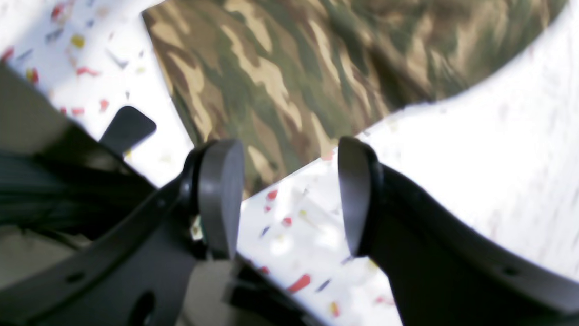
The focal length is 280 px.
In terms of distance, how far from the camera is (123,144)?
0.225m

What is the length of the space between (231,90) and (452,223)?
0.206 meters

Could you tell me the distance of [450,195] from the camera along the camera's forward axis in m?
0.250

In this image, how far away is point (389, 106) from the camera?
253 mm

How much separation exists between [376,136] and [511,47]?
0.528 feet

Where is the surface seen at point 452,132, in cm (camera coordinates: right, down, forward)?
(14.9, -2.8, 25.9)

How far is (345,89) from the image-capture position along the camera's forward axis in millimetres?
249

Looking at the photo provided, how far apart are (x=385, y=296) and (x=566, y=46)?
1.008 ft

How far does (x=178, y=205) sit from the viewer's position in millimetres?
79

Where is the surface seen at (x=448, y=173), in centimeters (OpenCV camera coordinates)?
(14.2, 0.9, 25.3)

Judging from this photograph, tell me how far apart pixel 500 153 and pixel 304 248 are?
20.0 centimetres

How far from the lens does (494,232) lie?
248 mm

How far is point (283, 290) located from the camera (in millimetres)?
227

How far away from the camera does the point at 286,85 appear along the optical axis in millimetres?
243

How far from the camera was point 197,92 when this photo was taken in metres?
0.233

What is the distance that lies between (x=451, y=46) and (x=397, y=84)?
0.064m

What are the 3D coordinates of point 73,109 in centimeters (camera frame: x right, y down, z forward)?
(-17.8, -4.4, 22.7)

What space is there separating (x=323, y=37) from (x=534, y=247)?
0.866ft
